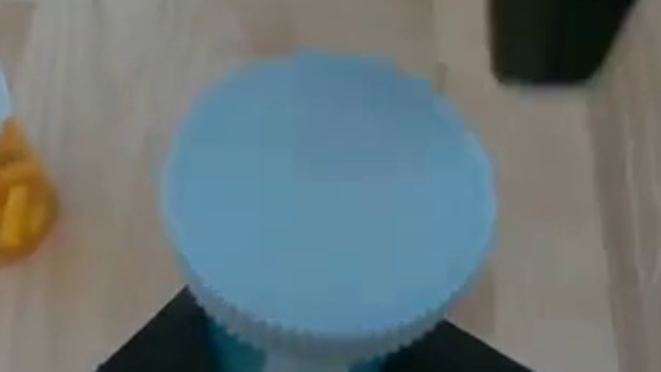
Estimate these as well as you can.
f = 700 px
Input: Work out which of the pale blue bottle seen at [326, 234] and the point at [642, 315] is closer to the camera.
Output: the pale blue bottle seen at [326, 234]
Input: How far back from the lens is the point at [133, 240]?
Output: roughly 20.2 cm
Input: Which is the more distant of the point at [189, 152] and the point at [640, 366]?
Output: the point at [640, 366]
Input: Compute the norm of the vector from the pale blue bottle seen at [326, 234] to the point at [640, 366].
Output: roughly 17.7 cm
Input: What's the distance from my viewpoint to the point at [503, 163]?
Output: roughly 22.4 cm
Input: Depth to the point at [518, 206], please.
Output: roughly 21.9 cm
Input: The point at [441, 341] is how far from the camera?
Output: roughly 8.6 cm
